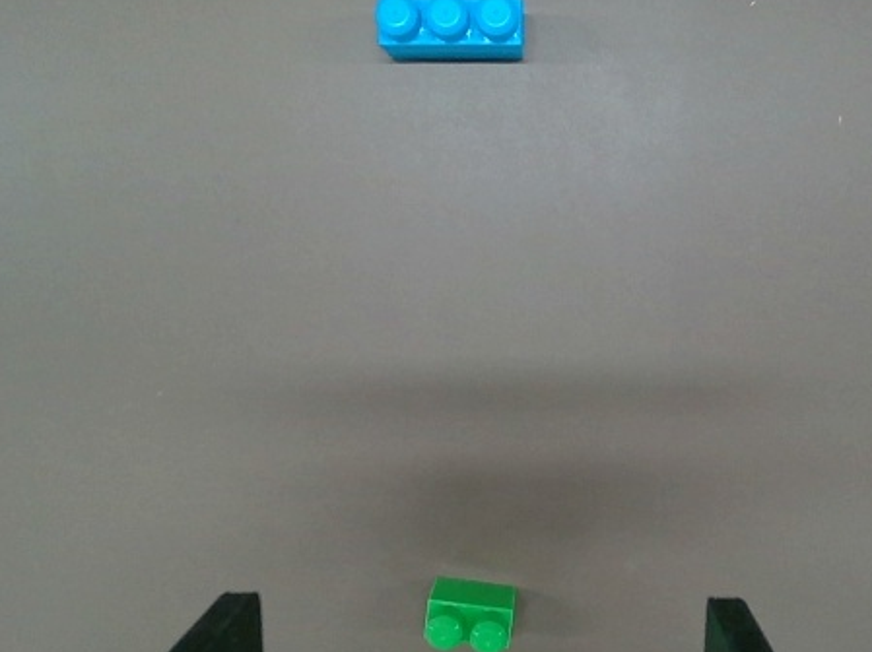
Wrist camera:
Can you tell whether the green brick seen at (x=470, y=612) is broader than 32 mm?
Answer: Yes
